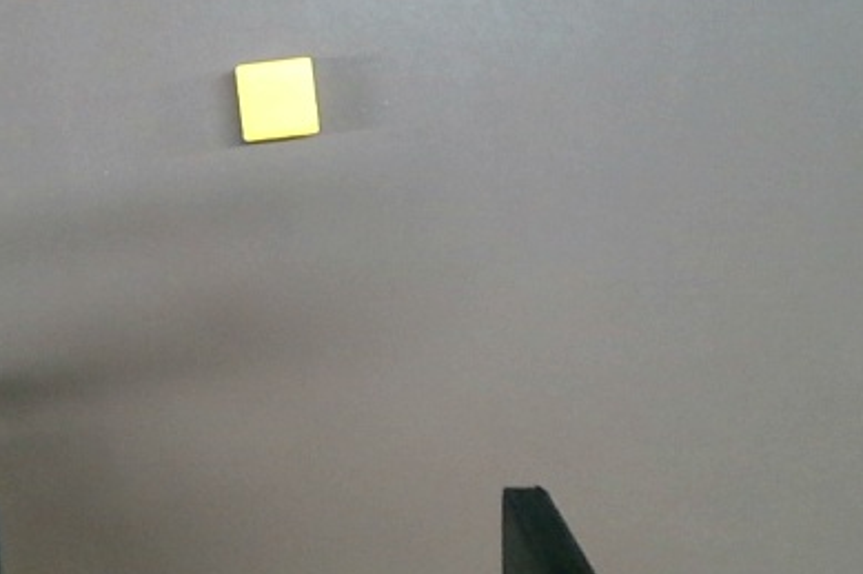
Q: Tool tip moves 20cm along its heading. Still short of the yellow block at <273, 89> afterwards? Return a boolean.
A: True
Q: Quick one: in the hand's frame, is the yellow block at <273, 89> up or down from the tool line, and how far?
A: 8.0cm up
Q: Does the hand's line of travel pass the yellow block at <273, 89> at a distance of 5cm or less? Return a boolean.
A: False
